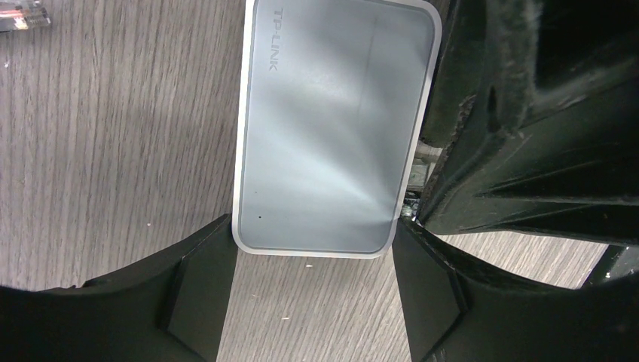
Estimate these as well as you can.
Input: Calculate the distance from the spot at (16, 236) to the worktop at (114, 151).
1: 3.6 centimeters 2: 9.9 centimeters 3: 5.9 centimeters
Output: 3
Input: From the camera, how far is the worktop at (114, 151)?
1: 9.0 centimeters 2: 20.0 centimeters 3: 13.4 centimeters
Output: 3
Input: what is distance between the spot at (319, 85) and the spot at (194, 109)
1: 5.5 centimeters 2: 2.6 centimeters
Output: 1
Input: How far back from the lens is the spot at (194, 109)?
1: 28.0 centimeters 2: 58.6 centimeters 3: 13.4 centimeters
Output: 3
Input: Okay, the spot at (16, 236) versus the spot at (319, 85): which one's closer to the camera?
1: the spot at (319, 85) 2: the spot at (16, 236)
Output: 1
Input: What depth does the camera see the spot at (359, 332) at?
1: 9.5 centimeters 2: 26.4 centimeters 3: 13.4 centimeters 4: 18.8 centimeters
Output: 4
